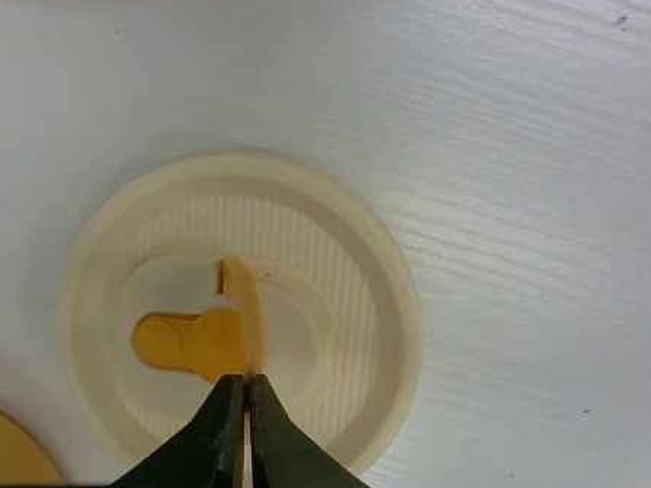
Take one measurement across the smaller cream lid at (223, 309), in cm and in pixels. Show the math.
Physical size ≈ 11.9 cm
Endpoints: (59, 302), (421, 319)
Apparent size = √((421 − 59)² + (319 − 302)²) = 362 px
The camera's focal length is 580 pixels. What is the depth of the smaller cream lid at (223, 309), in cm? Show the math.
Depth = focal length × physical size ÷ apparent size = 580 × 11.9 ÷ 362 = 19.1 cm
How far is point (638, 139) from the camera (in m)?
0.164
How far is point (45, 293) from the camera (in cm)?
20.4
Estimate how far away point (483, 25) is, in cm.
16.2
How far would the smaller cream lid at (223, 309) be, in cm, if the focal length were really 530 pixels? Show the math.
Depth = focal length × physical size ÷ apparent size = 530 × 11.9 ÷ 362 = 17.4 cm
